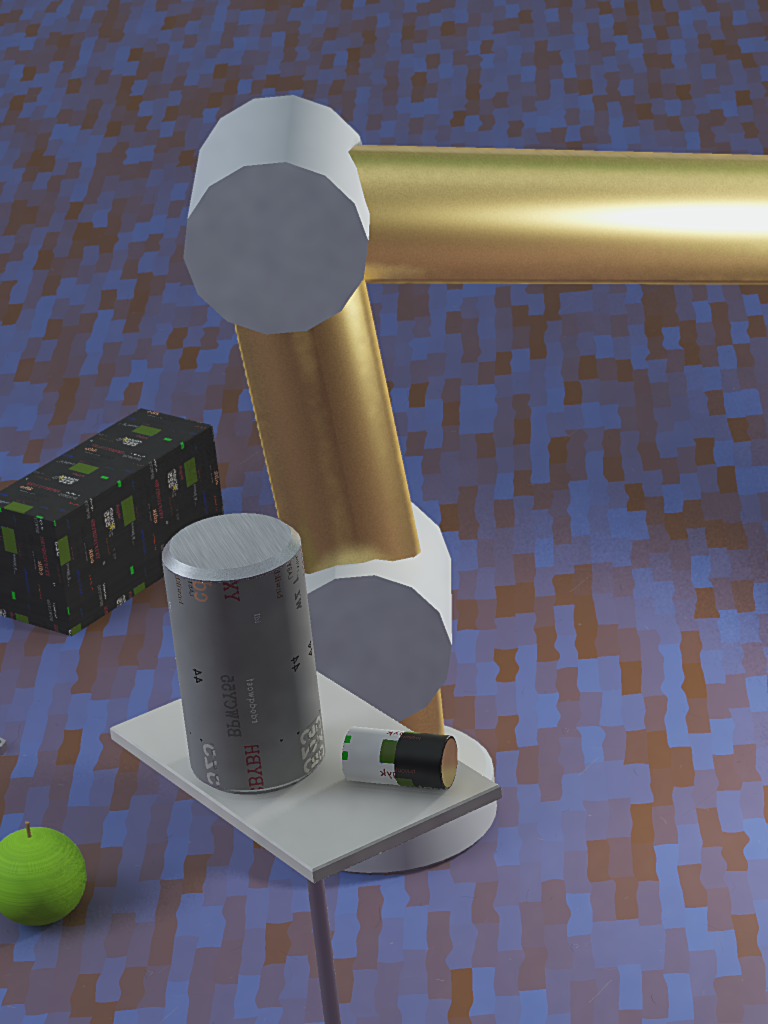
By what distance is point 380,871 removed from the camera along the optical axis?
203.3cm

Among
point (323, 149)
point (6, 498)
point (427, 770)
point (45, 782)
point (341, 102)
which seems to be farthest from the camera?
point (341, 102)

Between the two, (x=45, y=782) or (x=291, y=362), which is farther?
(x=45, y=782)

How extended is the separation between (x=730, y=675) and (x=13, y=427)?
0.734 meters

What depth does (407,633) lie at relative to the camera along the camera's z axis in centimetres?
197.3

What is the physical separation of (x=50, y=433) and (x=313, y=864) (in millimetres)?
1186

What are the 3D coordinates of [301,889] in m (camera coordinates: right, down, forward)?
(-0.050, 0.230, 2.032)

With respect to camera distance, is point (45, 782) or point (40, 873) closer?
point (40, 873)

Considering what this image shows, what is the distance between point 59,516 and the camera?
232.2 centimetres

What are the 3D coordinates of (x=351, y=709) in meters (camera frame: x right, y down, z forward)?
(-0.016, 0.099, 1.663)

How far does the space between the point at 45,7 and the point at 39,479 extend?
1.448 meters

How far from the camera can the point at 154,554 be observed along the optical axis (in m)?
2.413

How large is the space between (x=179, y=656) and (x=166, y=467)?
0.832m

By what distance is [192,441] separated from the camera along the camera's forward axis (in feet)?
7.948

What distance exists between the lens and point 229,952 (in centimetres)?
197.7

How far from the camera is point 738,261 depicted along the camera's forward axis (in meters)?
2.030

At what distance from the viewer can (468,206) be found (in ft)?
6.330

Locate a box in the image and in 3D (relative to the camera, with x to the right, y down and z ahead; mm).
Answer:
(103,519), at (-199, 5, 2359)
